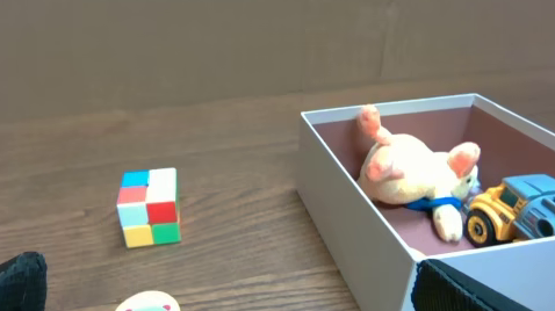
**Question:** Does the part of the box located at (545, 272) lie within pixel columns 0 to width / 2?
A) yes B) no
**Answer:** B)

**Question:** Pick true or false: in the wrist camera view, the gripper is to the right of the cube located at (146, 195).
A) false B) true
**Answer:** B)

**Question:** When listing objects in order starting from the image's left edge, does the cube located at (146, 195) come before or after the gripper?
A) before B) after
**Answer:** A)

